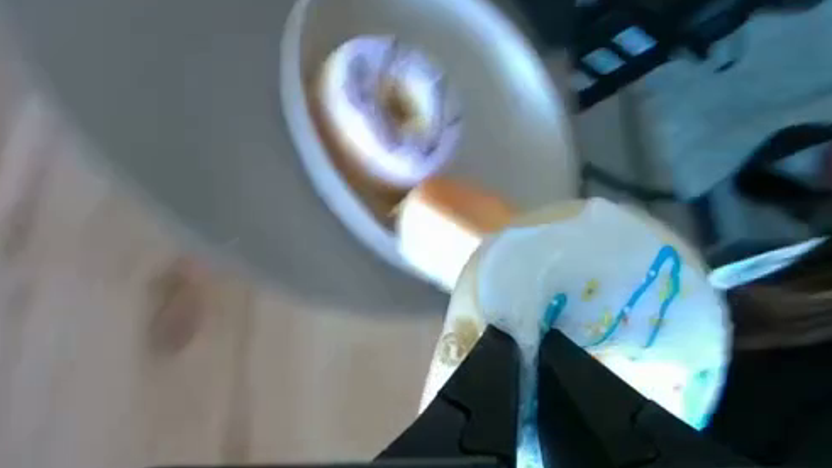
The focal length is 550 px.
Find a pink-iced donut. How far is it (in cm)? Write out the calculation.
Position in the image: (387, 99)
Opposite edges: (331, 54), (441, 164)
Apparent size = √((441 − 331)² + (164 − 54)²) = 156 px
Real size ≈ 7.7 cm
Depth = focal length × real size ÷ apparent size = 550 × 7.7 ÷ 156 = 27.1 cm
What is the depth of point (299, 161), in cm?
28.2
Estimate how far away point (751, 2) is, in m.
0.645
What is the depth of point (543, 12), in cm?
49.6
